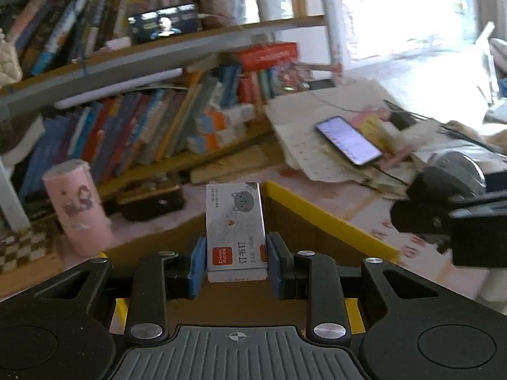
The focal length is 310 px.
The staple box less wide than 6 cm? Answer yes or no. yes
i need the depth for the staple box around 15.0 cm
